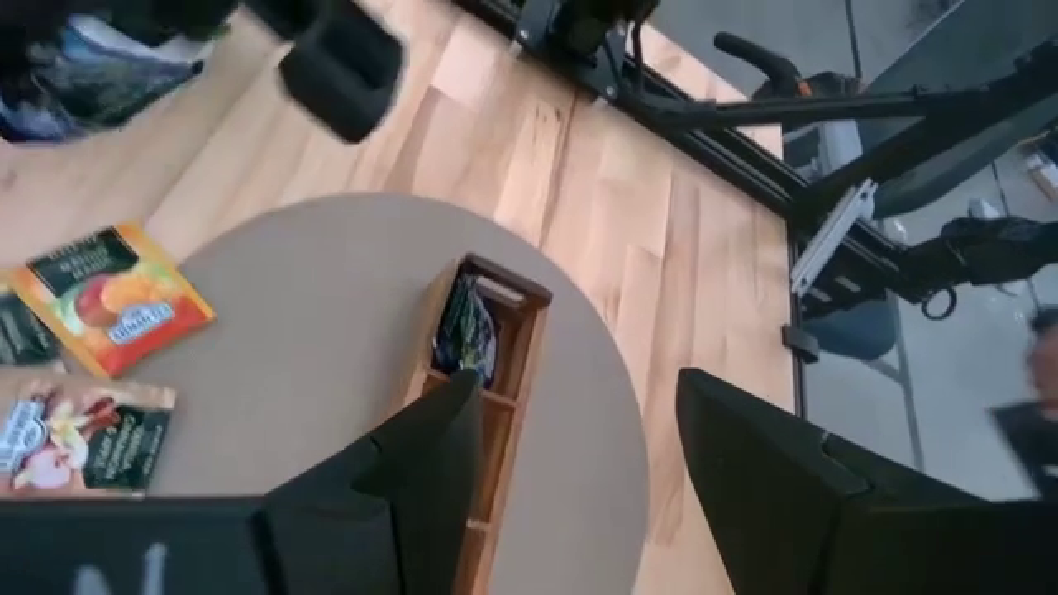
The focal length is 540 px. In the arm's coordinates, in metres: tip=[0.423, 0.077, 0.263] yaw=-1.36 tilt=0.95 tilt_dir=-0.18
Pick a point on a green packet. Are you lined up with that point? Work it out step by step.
Green packet: pixel (83, 430)
Going straight down, the gripper lands at: (341, 526)
Offset right in the image: about -0.137 m
Offset up in the image: about 0.037 m
Image right, in the arm's axes = (cos(yaw), sin(yaw)) = (cos(-1.36), sin(-1.36)) = (0.209, -0.978)
Image up, in the arm's axes = (-sin(yaw), cos(yaw)) = (0.978, 0.209)
Move = offset right * image right + offset up * image up = -0.137 * (0.209, -0.978) + 0.037 * (0.978, 0.209) = (0.008, 0.142) m
Goal = tip + move = (0.423, 0.077) + (0.008, 0.142) = (0.431, 0.219) m
Length of the move = sqrt(0.008^2 + 0.142^2) = 0.142 m
Lined up (within 0.02 m)? 0.142 >= 0.02, so no
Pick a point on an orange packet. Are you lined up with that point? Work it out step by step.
Orange packet: pixel (104, 288)
Going straight down, the gripper lands at: (341, 526)
Offset right in the image: about -0.152 m
Offset up in the image: about 0.114 m
Image right, in the arm's axes = (cos(yaw), sin(yaw)) = (cos(-1.36), sin(-1.36)) = (0.209, -0.978)
Image up, in the arm's axes = (-sin(yaw), cos(yaw)) = (0.978, 0.209)
Move = offset right * image right + offset up * image up = -0.152 * (0.209, -0.978) + 0.114 * (0.978, 0.209) = (0.080, 0.172) m
Goal = tip + move = (0.423, 0.077) + (0.080, 0.172) = (0.503, 0.249) m
Length of the move = sqrt(0.080^2 + 0.172^2) = 0.190 m
Lined up (within 0.02 m)? 0.190 >= 0.02, so no
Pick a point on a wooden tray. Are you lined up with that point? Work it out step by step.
Wooden tray: pixel (516, 298)
Going straight down, the gripper lands at: (341, 526)
Offset right in the image: about 0.088 m
Offset up in the image: about 0.154 m
Image right, in the arm's axes = (cos(yaw), sin(yaw)) = (cos(-1.36), sin(-1.36)) = (0.209, -0.978)
Image up, in the arm's axes = (-sin(yaw), cos(yaw)) = (0.978, 0.209)
Move = offset right * image right + offset up * image up = 0.088 * (0.209, -0.978) + 0.154 * (0.978, 0.209) = (0.169, -0.054) m
Goal = tip + move = (0.423, 0.077) + (0.169, -0.054) = (0.592, 0.023) m
Length of the move = sqrt(0.169^2 + (-0.054)^2) = 0.177 m
Lined up (within 0.02 m)? 0.177 >= 0.02, so no
